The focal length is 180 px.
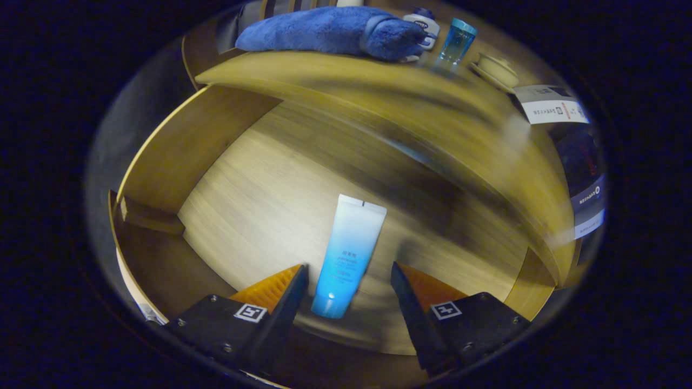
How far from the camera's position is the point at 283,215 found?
0.150m

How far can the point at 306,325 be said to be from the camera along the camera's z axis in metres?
0.123

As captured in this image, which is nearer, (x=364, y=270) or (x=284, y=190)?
(x=364, y=270)

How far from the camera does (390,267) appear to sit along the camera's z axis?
14.5 cm

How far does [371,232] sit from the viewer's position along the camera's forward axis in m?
0.138

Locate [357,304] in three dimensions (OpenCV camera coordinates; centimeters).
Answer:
(0.7, 10.7, 13.5)

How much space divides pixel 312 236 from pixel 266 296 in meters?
0.073

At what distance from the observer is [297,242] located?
5.68 inches

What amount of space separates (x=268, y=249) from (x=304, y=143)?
0.126m

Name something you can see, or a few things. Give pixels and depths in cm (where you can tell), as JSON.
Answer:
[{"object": "dark cap", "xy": [423, 13]}, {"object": "rolled blue towel", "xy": [330, 29]}, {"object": "white-to-blue tube", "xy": [348, 254], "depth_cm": 13.1}, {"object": "white card", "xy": [551, 105]}, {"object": "pale dish", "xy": [497, 67]}, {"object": "clear blue cup", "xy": [457, 41]}]

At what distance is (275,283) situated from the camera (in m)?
0.103

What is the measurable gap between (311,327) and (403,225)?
0.470 feet

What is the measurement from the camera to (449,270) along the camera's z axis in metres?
0.145

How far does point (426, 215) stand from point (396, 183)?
0.047 metres

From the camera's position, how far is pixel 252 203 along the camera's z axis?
151 mm

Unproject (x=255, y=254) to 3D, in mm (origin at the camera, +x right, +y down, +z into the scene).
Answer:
(-85, 55, 137)

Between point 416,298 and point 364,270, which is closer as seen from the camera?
point 416,298

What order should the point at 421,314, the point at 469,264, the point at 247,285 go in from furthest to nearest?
the point at 469,264, the point at 247,285, the point at 421,314
